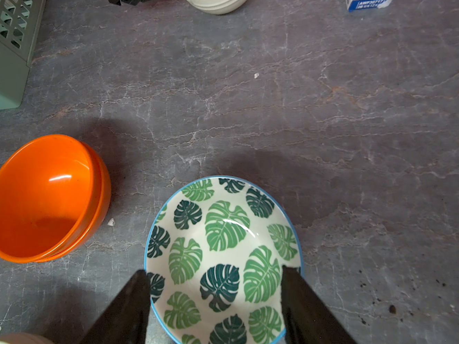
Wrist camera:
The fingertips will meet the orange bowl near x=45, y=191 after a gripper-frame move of 7.3 inches left, 2.5 inches down and 5.8 inches forward.
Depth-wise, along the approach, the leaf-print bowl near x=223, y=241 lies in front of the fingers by 4.0 inches.
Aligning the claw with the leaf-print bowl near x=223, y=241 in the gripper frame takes 0.4 inches right and 3.4 inches down.
